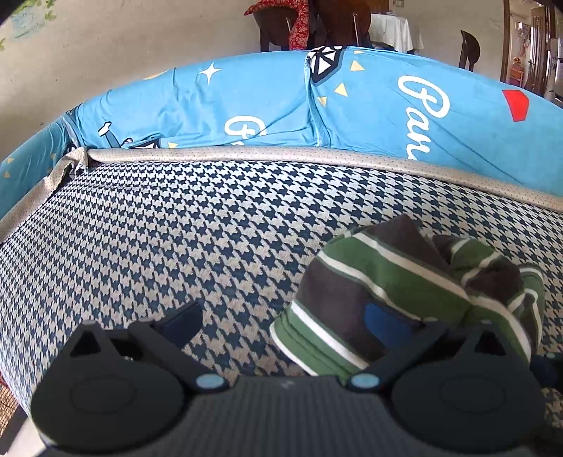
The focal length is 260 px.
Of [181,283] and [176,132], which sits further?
[176,132]

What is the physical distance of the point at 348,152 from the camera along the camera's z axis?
366 millimetres

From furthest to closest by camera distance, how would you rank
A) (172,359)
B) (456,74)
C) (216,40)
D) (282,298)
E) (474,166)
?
(216,40)
(474,166)
(456,74)
(282,298)
(172,359)

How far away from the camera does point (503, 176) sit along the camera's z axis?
308 mm

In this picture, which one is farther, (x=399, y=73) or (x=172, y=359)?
(x=399, y=73)

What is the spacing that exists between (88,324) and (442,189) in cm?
39.1

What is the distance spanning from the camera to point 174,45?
3.302 ft

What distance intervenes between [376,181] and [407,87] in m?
0.157

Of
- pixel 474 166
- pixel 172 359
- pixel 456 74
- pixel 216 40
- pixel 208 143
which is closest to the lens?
pixel 172 359

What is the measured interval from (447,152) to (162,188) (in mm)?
452

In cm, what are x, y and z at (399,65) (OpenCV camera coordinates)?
(16.4, -26.1, 29.6)

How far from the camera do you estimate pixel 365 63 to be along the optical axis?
1.018 feet

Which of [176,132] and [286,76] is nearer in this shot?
[286,76]

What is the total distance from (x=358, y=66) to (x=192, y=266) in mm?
358

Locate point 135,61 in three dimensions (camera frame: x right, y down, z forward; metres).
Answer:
(-0.747, -0.888, 0.892)

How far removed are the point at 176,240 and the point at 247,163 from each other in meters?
0.171

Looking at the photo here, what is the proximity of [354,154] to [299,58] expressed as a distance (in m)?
0.179

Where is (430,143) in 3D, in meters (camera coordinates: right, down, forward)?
(0.217, -0.150, 0.336)

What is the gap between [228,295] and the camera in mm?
244

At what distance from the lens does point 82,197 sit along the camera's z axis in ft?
1.318

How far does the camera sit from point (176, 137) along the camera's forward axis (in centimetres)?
44.6

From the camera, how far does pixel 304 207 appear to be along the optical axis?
1.022 ft

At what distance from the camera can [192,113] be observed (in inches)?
16.58
